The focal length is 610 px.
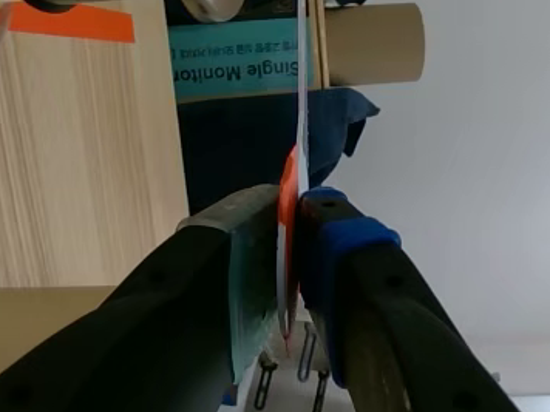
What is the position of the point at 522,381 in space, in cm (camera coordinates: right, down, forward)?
(101.3, 72.4, 238.0)

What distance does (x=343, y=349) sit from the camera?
4.05 inches

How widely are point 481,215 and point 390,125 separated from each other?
1.548ft

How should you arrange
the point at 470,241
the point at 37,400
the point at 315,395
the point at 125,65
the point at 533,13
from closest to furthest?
the point at 37,400 < the point at 125,65 < the point at 533,13 < the point at 470,241 < the point at 315,395

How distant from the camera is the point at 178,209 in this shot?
0.492 metres

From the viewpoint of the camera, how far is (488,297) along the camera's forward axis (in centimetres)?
207.5

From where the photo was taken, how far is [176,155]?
19.48 inches

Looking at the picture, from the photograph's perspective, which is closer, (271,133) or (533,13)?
(271,133)

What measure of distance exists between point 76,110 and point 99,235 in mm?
74

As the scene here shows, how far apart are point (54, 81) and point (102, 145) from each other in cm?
5.6

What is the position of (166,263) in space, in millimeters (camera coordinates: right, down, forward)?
(-16, 9, 95)

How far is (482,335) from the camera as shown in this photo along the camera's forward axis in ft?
7.836

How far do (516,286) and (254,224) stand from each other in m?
2.058

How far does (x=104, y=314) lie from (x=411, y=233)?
1.728m

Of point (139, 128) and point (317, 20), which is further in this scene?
point (317, 20)

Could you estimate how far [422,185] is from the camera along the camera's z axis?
1.537 meters

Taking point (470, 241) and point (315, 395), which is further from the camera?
point (315, 395)

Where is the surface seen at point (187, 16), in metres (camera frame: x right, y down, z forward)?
(-0.076, -0.169, 0.545)

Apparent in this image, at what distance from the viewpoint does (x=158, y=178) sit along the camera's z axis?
45.9 cm

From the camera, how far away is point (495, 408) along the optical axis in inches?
2.51

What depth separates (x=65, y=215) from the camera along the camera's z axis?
34.2 cm

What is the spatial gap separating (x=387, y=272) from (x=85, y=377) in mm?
46

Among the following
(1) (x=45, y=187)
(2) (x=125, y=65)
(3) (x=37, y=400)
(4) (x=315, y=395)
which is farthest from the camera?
(4) (x=315, y=395)
